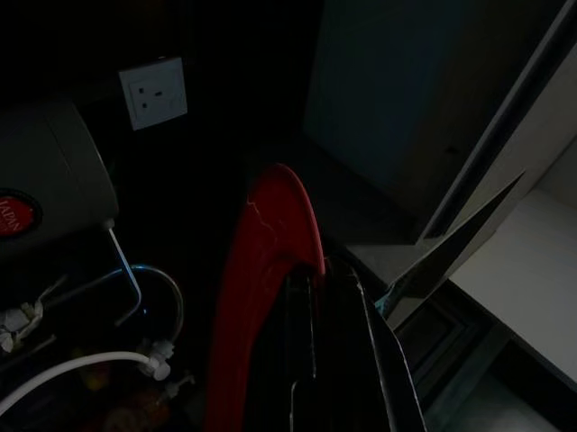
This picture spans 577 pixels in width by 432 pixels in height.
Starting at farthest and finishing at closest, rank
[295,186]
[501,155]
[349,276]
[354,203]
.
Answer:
[354,203], [501,155], [295,186], [349,276]

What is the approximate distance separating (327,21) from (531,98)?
0.295m

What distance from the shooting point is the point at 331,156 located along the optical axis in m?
0.650

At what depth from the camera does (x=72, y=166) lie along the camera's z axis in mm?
297

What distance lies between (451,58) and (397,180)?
19.2 cm

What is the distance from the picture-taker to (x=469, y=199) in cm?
48.1

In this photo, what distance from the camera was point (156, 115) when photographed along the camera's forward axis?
0.495 meters

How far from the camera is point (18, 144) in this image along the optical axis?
0.901ft

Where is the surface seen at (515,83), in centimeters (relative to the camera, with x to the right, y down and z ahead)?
(21.2, -12.6, 34.4)

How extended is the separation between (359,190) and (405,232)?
0.341 ft

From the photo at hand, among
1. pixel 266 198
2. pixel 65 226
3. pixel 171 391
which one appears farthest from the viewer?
pixel 171 391

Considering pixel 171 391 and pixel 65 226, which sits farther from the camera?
pixel 171 391

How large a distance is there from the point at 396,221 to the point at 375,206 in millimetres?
41

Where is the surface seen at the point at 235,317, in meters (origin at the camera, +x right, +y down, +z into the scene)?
(-0.033, 0.060, 0.214)

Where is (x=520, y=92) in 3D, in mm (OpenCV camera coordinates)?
(232, -125, 367)

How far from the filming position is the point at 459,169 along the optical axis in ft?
1.393

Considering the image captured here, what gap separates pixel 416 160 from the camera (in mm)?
492

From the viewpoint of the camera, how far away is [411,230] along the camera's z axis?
0.539m

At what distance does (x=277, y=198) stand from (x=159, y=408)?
2.425 ft

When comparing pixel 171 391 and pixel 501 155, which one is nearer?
pixel 501 155

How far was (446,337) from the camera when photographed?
1.124m

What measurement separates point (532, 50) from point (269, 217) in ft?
1.007

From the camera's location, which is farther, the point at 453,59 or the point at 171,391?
the point at 171,391
